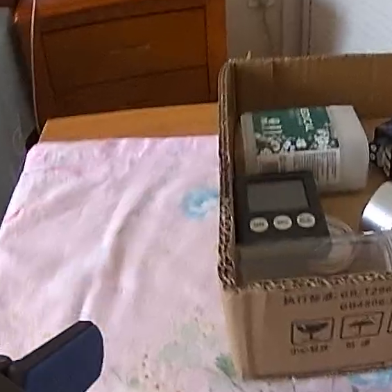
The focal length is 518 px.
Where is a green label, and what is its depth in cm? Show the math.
Location: (304, 145)
Endpoints: (255, 134), (330, 127)
Span in the image = √((330 − 255)² + (134 − 127)²) = 75 px
True span ≈ 5.1 cm
Depth = focal length × true span ÷ span in the image = 518 × 5.1 ÷ 75 = 35.2 cm
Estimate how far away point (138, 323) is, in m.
0.294
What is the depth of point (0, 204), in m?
0.763
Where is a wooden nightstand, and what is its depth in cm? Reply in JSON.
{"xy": [130, 37], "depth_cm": 107.0}
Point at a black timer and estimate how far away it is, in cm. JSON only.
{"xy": [276, 214], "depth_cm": 30.3}
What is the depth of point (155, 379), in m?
0.262
